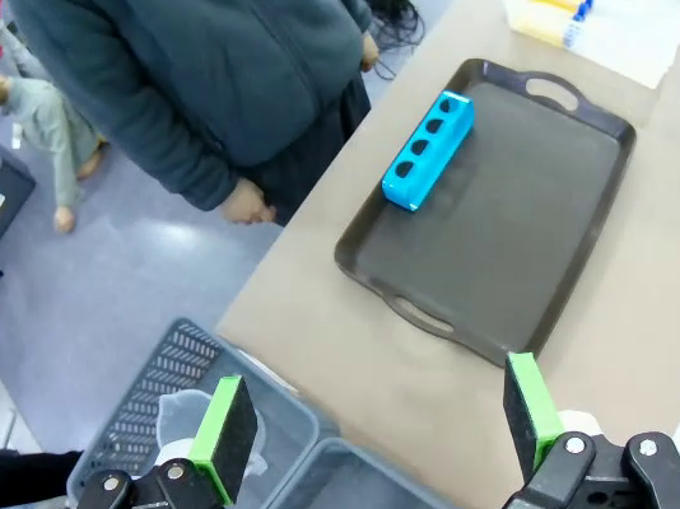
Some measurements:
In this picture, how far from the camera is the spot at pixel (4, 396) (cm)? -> 185.4
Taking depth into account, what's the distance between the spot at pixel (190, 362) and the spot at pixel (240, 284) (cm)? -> 115.0
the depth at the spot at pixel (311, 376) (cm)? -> 58.0
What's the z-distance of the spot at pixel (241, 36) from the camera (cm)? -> 54.7
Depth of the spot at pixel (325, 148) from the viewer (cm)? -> 83.6
